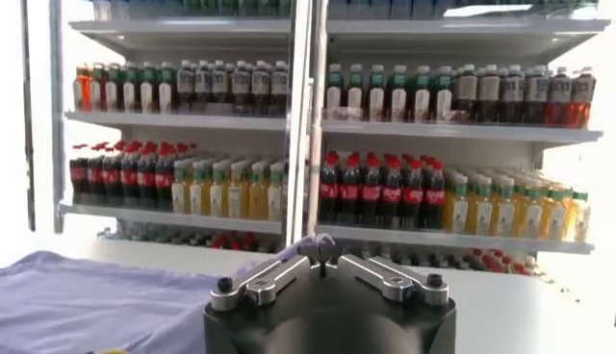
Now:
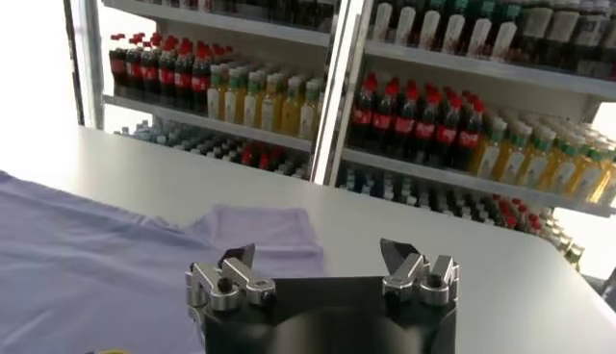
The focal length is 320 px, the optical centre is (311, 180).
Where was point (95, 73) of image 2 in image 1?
[56, 183]
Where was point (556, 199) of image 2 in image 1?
[535, 243]
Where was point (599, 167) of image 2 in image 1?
[563, 206]
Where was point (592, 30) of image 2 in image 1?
[514, 88]
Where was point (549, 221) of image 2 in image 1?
[535, 270]
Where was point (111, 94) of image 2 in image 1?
[69, 203]
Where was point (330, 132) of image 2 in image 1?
[300, 209]
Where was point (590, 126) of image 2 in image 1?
[541, 172]
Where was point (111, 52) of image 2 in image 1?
[71, 161]
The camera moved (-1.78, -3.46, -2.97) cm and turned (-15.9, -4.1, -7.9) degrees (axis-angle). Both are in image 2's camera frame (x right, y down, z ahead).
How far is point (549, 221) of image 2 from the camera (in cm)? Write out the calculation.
Same point in image 1: (535, 270)
Lens distortion: small
With the camera's turn undone = (535, 270) rotated by (15.9, 4.1, 7.9) degrees = (549, 212)
Parallax in y = 212 - 221 = -9 px, too small to triangulate
Depth by eye: about 117.3 cm
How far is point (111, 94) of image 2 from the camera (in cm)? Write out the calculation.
Same point in image 1: (69, 203)
Lens distortion: small
With the camera's turn undone = (69, 203) rotated by (15.9, 4.1, 7.9) degrees = (101, 83)
Parallax in y = 83 - 94 = -11 px
Pixels from centre = 83 - 180 = -97 px
Depth = (focal length * move down - pixels from centre * move ahead) / parallax = (320 * (-3.46) - (-97) * (-2.97)) / (-11) = (-1107.2 - 288.09) / (-11) = -1395.29 / (-11) = 126.8 cm
